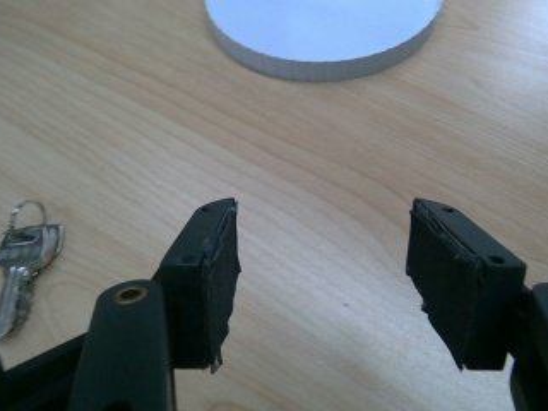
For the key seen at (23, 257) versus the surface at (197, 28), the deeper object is the surface at (197, 28).
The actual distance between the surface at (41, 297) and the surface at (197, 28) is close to 202 millimetres.
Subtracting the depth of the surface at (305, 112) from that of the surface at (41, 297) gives -40 millimetres.
